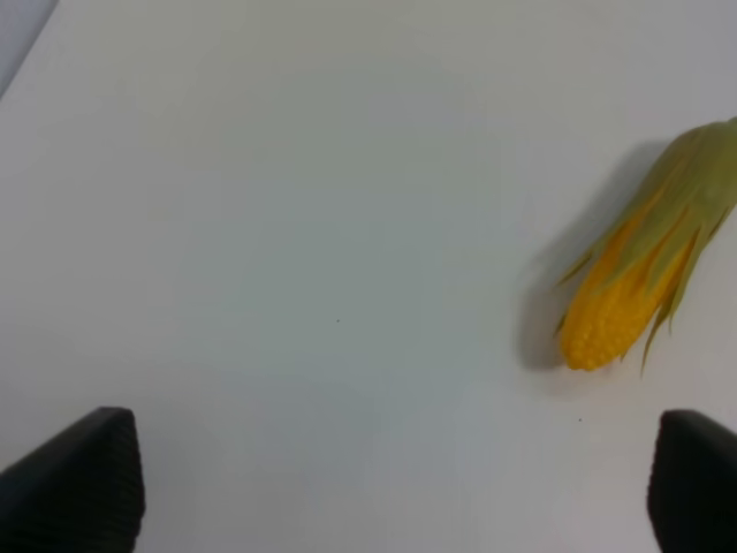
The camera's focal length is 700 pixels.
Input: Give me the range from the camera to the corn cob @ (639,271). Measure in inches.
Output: 13.1
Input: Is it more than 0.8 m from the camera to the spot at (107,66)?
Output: no
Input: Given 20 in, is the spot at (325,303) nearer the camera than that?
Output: yes
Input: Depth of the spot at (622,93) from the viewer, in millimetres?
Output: 442
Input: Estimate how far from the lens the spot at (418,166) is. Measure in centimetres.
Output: 41.9
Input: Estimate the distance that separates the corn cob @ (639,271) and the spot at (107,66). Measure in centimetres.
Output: 34.4
